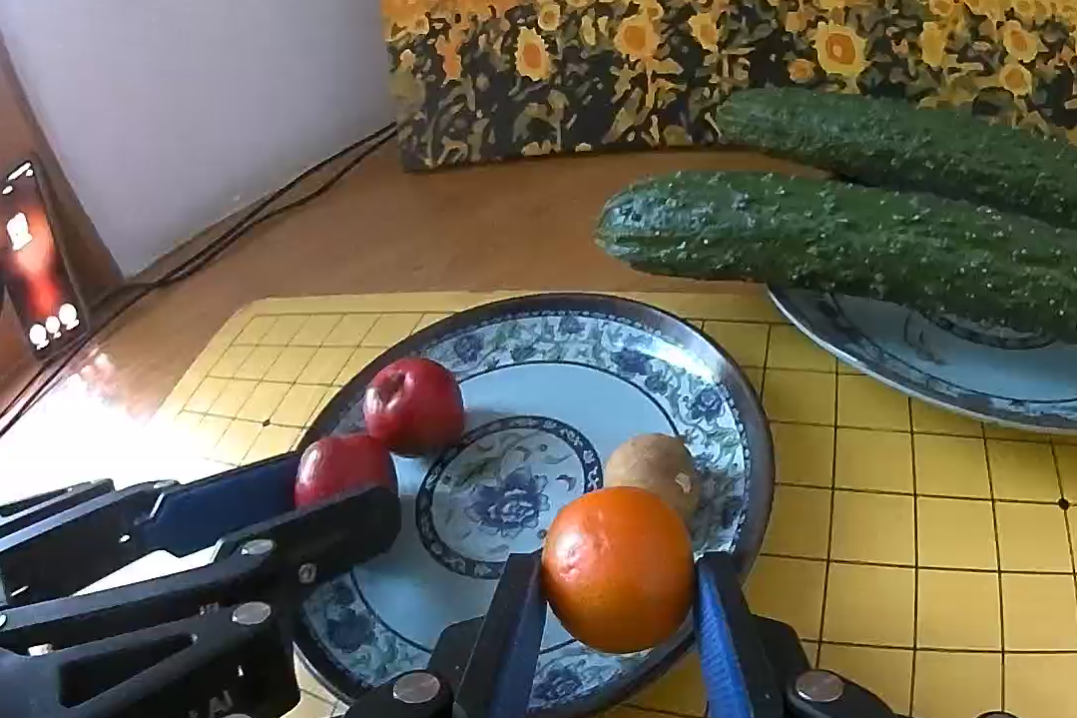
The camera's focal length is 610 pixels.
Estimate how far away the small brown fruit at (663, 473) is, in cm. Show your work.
Physical size ≈ 2.3 cm
Edges: (617, 447), (700, 494)
Apparent size = √((700 - 617)² + (494 - 447)²) = 95 px
Depth = focal length · physical size / apparent size = 610 · 2.3 / 95 = 14.8 cm
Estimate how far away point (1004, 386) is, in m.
0.160
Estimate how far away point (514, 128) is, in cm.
33.6
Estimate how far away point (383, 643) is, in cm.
14.4
